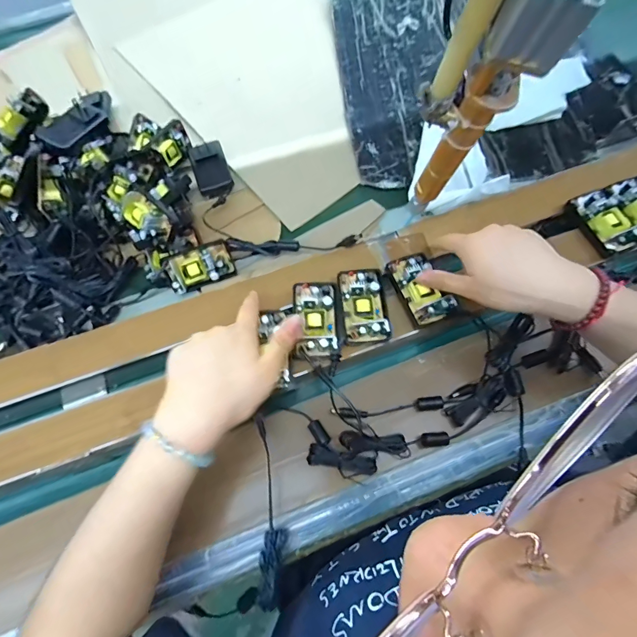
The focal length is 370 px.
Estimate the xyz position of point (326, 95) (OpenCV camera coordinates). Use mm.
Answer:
(12, -351, 582)

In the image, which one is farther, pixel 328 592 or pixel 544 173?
pixel 544 173

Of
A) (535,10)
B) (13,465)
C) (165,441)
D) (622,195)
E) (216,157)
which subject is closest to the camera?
(535,10)

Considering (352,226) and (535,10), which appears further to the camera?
(352,226)

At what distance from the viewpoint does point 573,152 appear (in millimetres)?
533

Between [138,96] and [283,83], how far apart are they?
0.230m

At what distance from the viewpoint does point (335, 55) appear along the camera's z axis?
2.004 ft

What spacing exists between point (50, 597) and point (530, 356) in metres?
0.485

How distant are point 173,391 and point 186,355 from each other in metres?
0.031

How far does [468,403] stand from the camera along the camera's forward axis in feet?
1.317

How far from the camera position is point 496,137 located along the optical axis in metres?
0.546

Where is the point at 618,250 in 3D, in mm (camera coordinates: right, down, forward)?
(339, -76, 417)

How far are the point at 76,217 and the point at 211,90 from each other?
30.7cm

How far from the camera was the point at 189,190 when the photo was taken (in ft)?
1.669

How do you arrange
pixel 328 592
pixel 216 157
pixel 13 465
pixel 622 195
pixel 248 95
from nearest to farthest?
pixel 328 592 → pixel 13 465 → pixel 622 195 → pixel 216 157 → pixel 248 95

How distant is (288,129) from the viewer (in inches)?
22.01

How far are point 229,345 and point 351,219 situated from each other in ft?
0.910

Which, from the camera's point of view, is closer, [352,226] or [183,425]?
[183,425]

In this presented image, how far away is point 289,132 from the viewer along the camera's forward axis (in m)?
0.557

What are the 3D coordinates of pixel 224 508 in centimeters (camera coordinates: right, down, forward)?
(-12.1, 24.6, 47.9)

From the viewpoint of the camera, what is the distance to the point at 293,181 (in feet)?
1.724

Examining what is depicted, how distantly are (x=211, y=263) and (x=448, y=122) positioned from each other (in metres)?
0.286

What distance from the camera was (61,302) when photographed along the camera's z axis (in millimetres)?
396
